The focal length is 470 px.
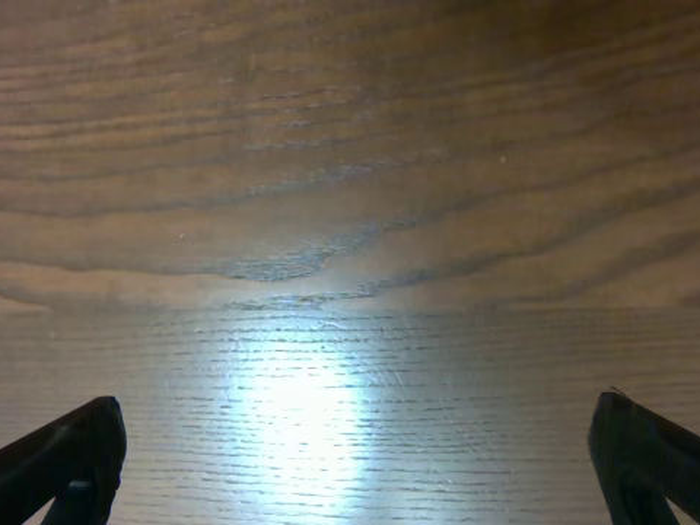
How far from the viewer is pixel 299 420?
8.73 inches

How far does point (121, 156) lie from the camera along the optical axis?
20.6cm

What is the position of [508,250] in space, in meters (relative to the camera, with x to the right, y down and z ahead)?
(0.063, -0.005, 0.188)

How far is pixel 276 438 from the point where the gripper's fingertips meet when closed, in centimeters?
14.5

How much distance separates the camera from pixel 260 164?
19.7cm

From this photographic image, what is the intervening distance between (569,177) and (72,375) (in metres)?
0.248

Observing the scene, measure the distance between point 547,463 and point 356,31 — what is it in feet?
0.646

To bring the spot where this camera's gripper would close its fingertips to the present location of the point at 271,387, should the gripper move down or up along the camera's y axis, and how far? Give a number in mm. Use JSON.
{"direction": "down", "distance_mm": 23}

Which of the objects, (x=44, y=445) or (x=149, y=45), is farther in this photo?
(x=149, y=45)

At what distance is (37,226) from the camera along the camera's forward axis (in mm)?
222

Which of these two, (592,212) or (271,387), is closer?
(592,212)

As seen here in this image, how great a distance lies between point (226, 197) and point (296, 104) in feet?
0.162

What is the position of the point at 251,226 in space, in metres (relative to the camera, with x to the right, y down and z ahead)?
(-0.042, -0.015, 0.204)

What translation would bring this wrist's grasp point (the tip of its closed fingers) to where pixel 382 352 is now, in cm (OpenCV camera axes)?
(1.4, 0.5, 11.2)

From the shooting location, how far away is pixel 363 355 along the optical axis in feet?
0.685

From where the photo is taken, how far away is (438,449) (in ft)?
0.700

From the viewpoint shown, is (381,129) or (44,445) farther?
(381,129)

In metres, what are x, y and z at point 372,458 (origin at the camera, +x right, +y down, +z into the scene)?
(0.010, 0.091, 0.220)

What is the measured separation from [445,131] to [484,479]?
0.153 m

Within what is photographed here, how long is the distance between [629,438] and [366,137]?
0.139 meters

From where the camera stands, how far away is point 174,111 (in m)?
0.198

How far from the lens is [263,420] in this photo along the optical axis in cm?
22.5

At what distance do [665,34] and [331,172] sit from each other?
12.9 cm

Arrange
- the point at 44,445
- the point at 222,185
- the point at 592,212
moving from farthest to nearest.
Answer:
the point at 222,185, the point at 592,212, the point at 44,445

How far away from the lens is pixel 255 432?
227 millimetres

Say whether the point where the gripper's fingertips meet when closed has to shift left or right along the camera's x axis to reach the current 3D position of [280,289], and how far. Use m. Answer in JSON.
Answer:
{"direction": "left", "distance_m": 0.031}

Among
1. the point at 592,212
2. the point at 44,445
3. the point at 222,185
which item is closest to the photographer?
the point at 44,445
